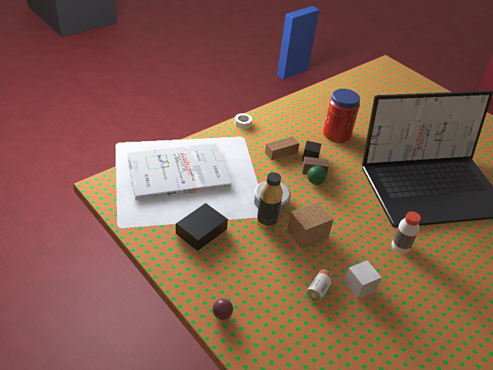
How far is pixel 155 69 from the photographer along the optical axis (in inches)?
118.25

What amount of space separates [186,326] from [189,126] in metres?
1.710

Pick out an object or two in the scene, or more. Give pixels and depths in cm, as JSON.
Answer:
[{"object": "box", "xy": [201, 227], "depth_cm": 115.5}]

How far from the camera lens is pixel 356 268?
1091 millimetres

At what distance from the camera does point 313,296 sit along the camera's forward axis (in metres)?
1.072

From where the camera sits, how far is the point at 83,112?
8.713ft

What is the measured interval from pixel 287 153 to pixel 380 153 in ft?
0.784

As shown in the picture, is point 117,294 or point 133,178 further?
point 117,294

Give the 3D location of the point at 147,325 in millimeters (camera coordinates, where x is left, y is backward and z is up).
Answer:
(335, -1817, -475)

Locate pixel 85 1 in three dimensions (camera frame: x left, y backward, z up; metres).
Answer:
(0.943, -3.139, 1.069)

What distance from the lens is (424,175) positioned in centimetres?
138.2

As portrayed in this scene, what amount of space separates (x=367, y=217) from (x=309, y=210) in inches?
6.86

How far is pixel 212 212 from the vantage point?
1190mm

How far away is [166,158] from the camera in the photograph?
1341 millimetres

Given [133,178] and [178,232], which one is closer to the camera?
[178,232]

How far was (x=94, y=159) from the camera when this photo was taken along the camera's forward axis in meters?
2.408

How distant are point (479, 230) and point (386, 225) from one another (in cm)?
22.5

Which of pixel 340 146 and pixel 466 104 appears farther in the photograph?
pixel 340 146
